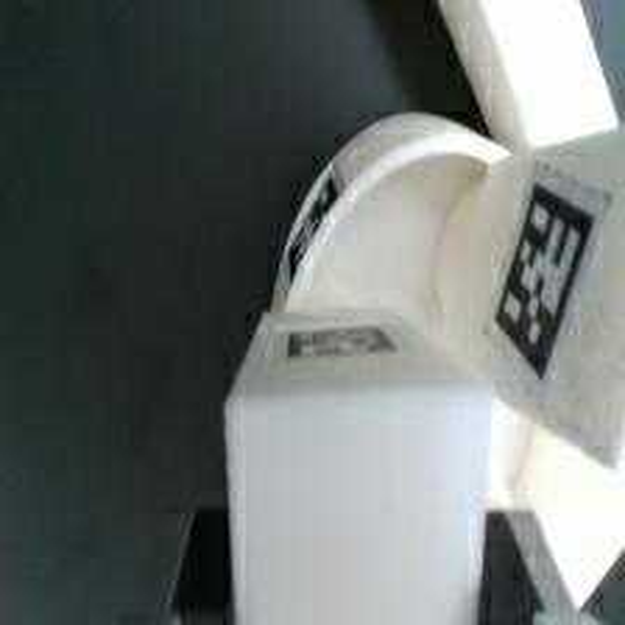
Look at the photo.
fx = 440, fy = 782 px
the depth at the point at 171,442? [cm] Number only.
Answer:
15.7
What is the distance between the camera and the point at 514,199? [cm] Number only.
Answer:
13.0
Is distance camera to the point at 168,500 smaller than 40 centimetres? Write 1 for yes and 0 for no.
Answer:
1
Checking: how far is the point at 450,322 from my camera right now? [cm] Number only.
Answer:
15.1
